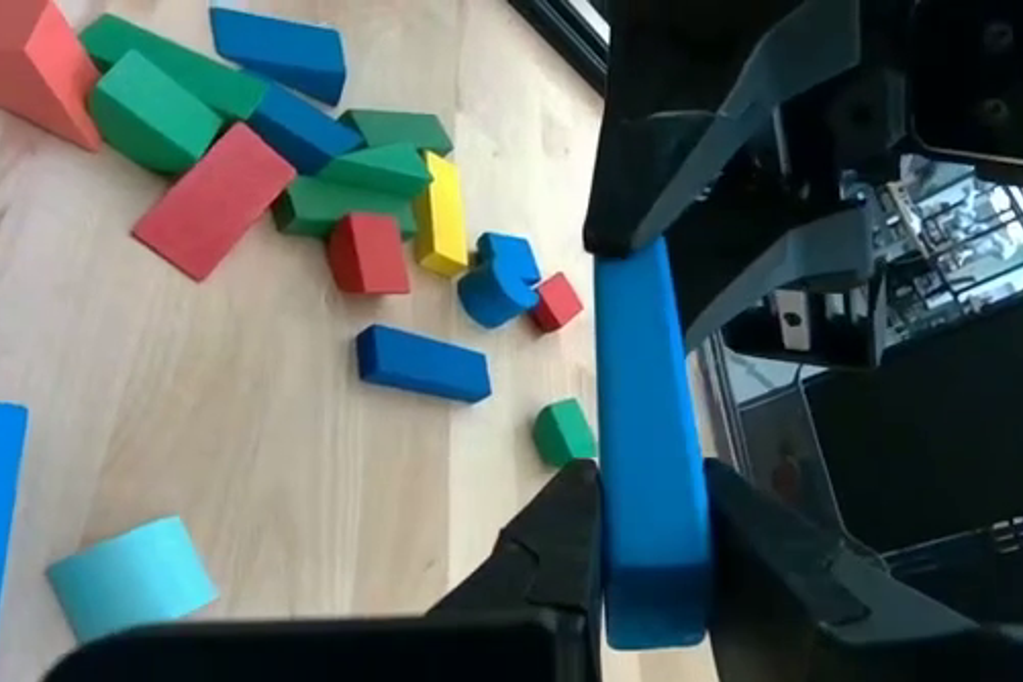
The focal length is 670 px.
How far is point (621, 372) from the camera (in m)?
0.11
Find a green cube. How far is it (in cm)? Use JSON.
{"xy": [160, 125], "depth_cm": 24.9}
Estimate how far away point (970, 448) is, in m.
1.37
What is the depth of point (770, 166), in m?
0.19
